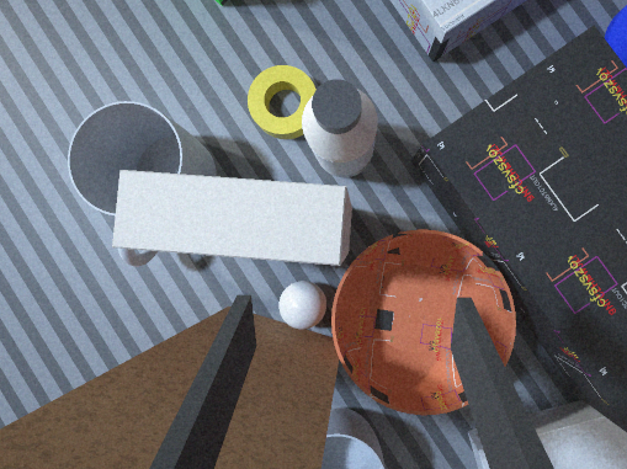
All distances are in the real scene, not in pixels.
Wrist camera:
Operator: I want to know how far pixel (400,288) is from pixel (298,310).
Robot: 4in
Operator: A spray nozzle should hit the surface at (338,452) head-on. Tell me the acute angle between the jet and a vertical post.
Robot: 0°
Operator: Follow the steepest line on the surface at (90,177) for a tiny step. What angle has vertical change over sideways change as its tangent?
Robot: 89°
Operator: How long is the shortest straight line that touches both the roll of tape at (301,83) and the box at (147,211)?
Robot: 2in
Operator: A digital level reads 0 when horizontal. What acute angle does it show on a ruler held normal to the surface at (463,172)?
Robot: 90°
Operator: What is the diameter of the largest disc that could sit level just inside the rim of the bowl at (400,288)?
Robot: 5in
